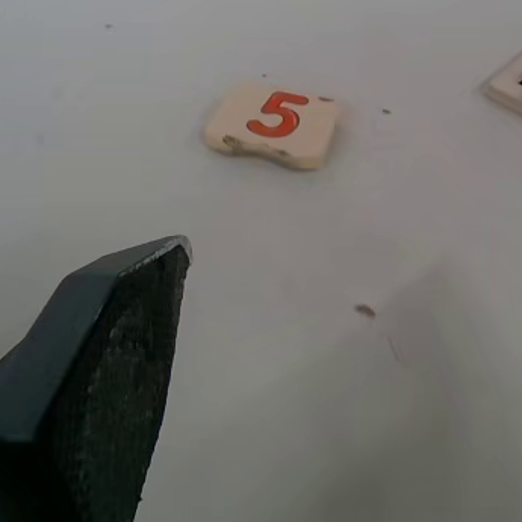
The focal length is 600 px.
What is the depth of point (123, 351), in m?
0.073
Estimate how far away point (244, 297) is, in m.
0.134
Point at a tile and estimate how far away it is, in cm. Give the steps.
Location: (282, 124)
Endpoints: (216, 112), (332, 138)
Size in the image = √((332 − 216)² + (138 − 112)²) = 119 px
Real size ≈ 3.6 cm
Depth = focal length × real size / size in the image = 600 × 3.6 / 119 = 18.2 cm
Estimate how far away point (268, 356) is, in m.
0.124
